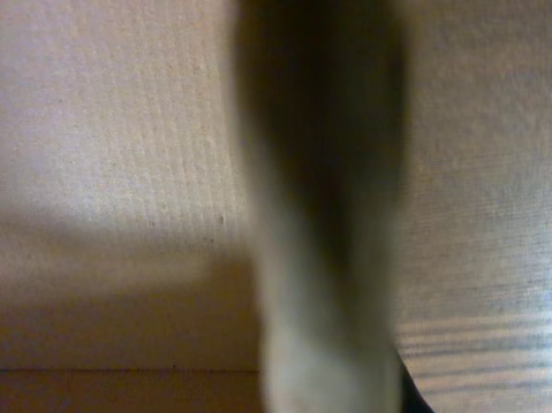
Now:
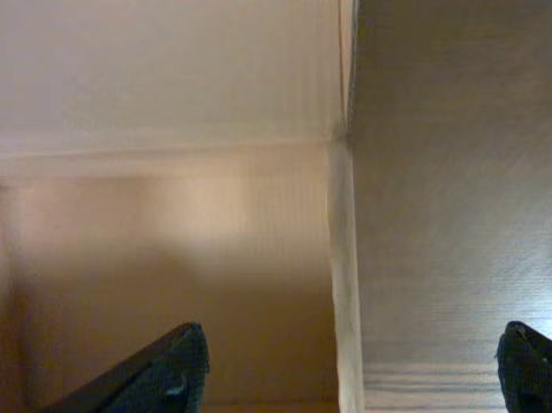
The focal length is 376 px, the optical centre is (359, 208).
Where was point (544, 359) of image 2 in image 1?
on the gripper
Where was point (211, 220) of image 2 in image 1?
[138, 175]
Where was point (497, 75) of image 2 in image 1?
out of view
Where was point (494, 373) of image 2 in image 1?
[509, 327]
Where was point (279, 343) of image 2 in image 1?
[239, 314]
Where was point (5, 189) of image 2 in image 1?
out of view
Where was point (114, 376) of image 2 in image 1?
on the gripper
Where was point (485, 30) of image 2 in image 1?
out of view
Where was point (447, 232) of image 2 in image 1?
[426, 154]
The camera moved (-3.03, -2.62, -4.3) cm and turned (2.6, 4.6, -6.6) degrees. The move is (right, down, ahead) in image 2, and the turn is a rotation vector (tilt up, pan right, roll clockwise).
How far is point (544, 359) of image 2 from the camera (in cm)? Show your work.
Same point in image 1: it moves with the camera, so can't triangulate
Depth ≈ 7.4 cm
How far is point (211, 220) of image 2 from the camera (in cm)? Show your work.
Same point in image 1: (138, 175)
Lens distortion: small
Corrected for the turn = (138, 175) rotated by (-2.6, -4.6, 6.6) degrees = (101, 163)
Parallax in x = 101 − 211 = -110 px
Pixels from centre = 101 − 359 = -258 px
Depth = (focal length × move right − pixels from centre × move ahead) ÷ parallax = (376 × (-3.03) − (-258) × (-4.3)) ÷ (-110) = (-1139.28 − 1109.4) ÷ (-110) = -2248.68 ÷ (-110) = 20.4 cm
